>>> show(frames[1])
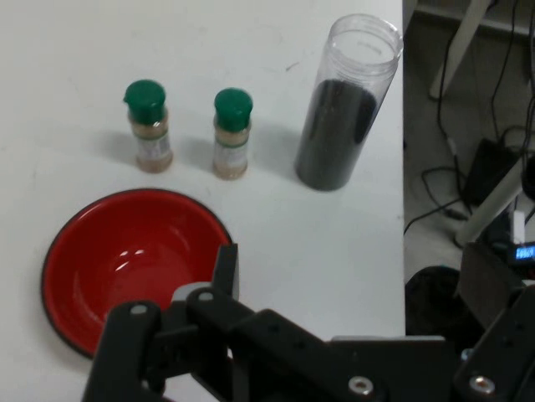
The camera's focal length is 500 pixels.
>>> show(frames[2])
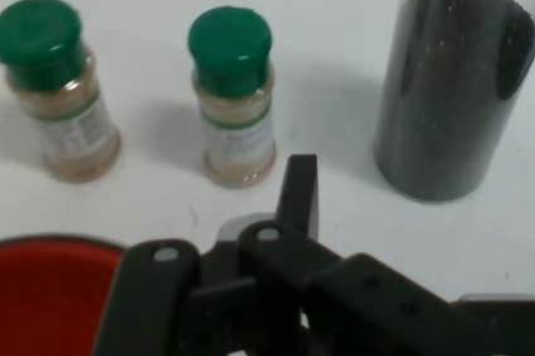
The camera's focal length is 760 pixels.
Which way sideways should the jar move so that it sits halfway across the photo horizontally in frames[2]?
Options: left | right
right
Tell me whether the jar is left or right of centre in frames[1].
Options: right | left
left
